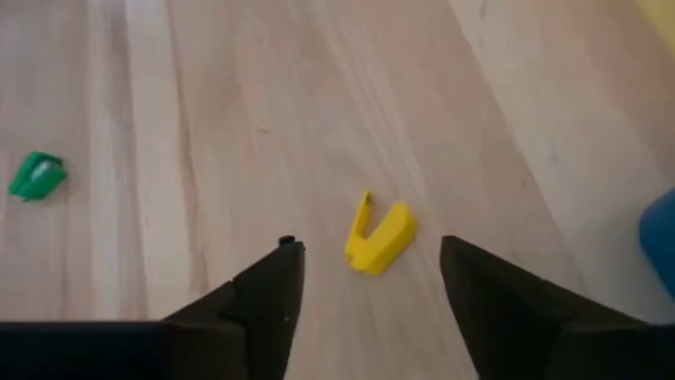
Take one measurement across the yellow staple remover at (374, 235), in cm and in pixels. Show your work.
Actual size ~ 2.9 cm
Endpoints: (351, 227), (407, 246)
Apparent size = sqrt((407 - 351)**2 + (246 - 227)**2) = 59 px
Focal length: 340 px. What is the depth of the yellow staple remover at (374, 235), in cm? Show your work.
Distance = focal length * actual size / apparent size = 340 * 2.9 / 59 = 16.7 cm
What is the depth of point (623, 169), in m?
0.146
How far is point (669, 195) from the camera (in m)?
0.130
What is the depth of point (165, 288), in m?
0.209
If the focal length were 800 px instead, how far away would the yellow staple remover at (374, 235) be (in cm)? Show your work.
Distance = focal length * actual size / apparent size = 800 * 2.9 / 59 = 39.3 cm
